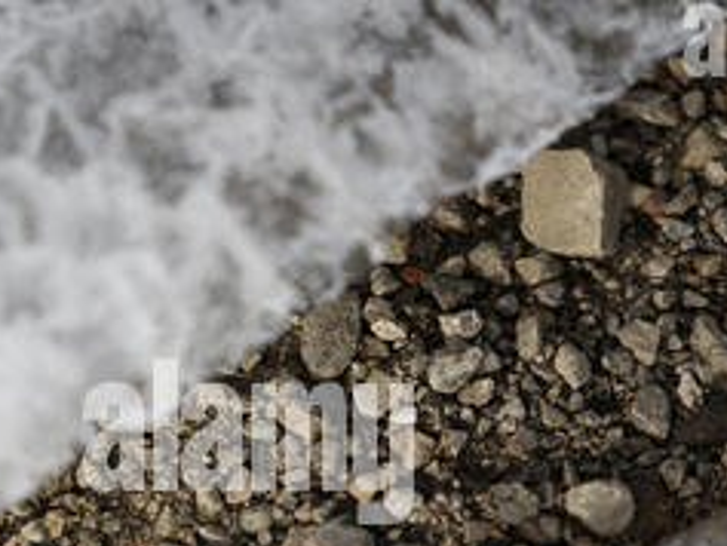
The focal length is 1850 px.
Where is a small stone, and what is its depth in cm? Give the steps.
Pixel: (572, 203)
Opposite edges: (535, 157), (611, 253)
Size in pixels = √((611 - 535)² + (253 - 157)²) = 122 px
Real size ≈ 2.9 cm
Distance from the camera = focal length · real size / size in pixels = 1850 · 2.9 / 122 = 44.0 cm
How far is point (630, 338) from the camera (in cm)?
43.2
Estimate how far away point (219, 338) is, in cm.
43.6
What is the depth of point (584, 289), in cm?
43.8
